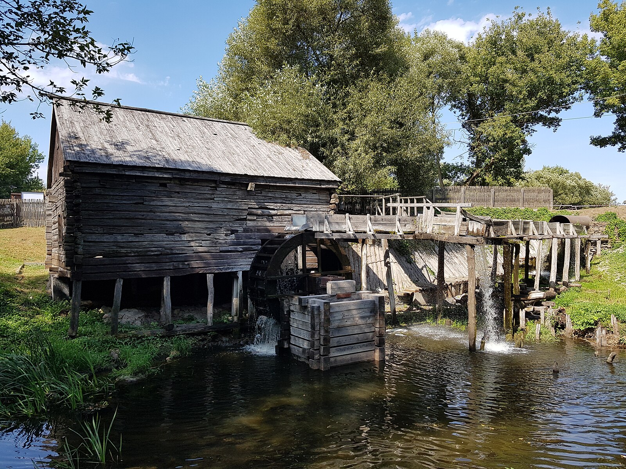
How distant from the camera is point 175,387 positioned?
933 centimetres

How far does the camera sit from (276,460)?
6266 mm

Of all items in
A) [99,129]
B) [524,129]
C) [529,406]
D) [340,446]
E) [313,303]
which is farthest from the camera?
[524,129]

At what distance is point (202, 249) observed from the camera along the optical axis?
1363 centimetres

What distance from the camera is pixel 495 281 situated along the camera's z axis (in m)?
18.3

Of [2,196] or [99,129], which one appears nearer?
[99,129]

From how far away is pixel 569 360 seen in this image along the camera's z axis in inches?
439

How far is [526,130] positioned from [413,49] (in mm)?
9328

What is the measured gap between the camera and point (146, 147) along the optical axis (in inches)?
537

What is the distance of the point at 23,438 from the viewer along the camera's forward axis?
6.75m

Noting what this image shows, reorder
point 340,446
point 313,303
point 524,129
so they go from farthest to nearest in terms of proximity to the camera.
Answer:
1. point 524,129
2. point 313,303
3. point 340,446

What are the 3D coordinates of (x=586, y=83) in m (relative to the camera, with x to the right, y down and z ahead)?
(16.59, -9.16, 26.02)

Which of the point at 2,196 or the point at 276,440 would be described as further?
the point at 2,196

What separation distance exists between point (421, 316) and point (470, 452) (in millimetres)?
10177

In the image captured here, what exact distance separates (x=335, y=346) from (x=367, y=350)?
39.2 inches

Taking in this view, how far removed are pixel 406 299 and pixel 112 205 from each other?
38.8 ft

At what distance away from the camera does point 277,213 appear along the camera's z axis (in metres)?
15.3

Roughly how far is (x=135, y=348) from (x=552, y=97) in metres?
27.4

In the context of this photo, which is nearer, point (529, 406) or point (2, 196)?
point (529, 406)

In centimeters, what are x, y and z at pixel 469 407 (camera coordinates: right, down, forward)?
(303, 334, 831)

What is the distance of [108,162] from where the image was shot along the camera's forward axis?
1177 centimetres

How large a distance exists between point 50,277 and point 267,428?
11438mm

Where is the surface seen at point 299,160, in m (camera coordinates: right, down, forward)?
(-0.53, -2.97, 17.20)
